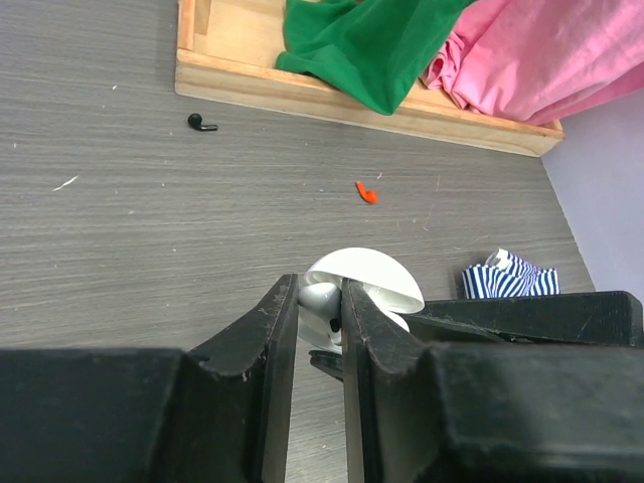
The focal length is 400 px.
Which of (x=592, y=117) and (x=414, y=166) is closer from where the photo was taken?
(x=414, y=166)

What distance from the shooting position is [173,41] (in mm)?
461

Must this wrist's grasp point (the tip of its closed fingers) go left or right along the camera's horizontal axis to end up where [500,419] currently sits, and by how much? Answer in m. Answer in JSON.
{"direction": "right", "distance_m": 0.017}

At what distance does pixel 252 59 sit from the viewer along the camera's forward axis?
0.49 meters

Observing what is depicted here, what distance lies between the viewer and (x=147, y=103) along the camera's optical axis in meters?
0.42

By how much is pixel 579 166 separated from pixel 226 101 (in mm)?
560

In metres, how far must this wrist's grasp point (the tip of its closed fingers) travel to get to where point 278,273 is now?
0.26

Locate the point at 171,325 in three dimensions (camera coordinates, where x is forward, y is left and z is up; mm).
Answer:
(345, 132, -72)

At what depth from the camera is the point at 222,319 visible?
0.36 meters

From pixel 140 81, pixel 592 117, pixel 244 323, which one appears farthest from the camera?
pixel 592 117

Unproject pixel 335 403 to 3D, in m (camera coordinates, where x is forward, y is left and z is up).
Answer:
(0.372, -0.013, -0.152)

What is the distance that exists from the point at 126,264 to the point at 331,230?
21.0 cm

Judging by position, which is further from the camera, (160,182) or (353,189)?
(353,189)

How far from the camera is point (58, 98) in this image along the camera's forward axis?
15.11 inches

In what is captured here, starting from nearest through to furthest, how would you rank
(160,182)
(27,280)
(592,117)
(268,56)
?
(27,280)
(160,182)
(268,56)
(592,117)

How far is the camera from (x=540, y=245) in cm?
57.0

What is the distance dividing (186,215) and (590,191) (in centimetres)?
60.9

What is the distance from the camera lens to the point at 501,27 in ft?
1.93

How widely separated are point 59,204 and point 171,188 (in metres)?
0.10

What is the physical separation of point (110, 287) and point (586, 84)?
0.59 meters

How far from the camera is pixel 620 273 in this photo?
23.08 inches

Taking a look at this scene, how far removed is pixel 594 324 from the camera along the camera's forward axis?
0.487ft

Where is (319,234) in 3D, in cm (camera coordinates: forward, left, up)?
(43.6, 0.3, 0.9)

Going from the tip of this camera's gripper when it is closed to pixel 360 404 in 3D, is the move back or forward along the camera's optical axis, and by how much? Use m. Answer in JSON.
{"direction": "back", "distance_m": 0.067}

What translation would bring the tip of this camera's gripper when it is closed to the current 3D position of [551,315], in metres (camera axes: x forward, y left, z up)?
(0.008, -0.095, -0.012)

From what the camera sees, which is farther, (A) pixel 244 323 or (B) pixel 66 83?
(B) pixel 66 83

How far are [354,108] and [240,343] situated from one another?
1.473ft
